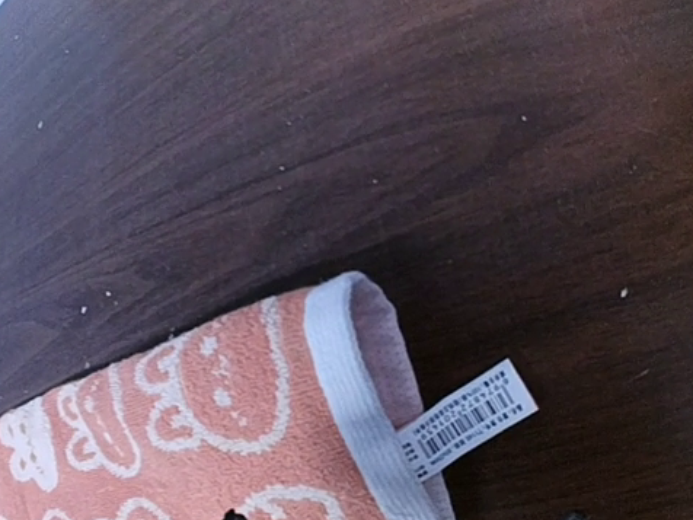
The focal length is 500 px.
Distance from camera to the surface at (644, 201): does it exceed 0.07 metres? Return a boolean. true
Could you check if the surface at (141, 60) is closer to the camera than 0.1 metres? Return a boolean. false
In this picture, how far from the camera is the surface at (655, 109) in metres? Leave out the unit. 0.110
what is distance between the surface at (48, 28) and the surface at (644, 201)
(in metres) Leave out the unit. 0.412
